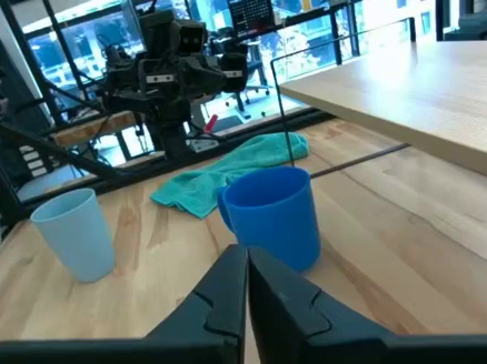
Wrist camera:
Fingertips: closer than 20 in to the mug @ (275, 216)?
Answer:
Yes
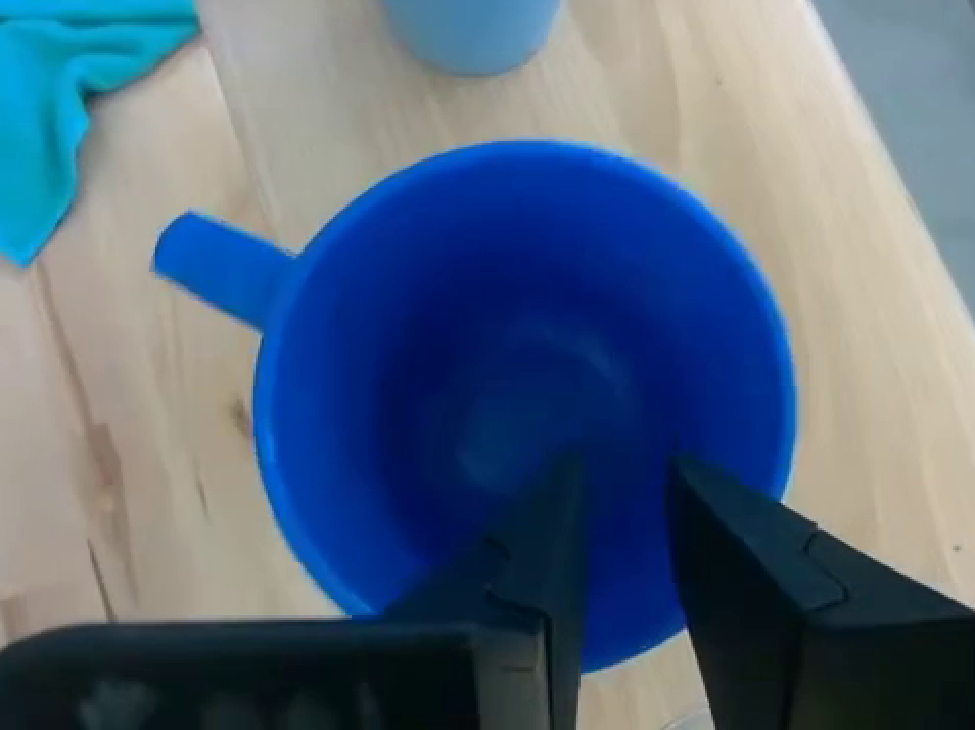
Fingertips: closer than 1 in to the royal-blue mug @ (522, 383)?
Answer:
No
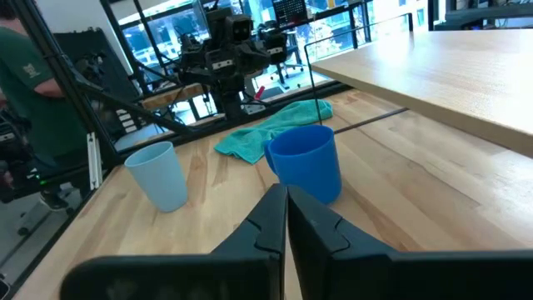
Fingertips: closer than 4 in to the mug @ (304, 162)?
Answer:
No
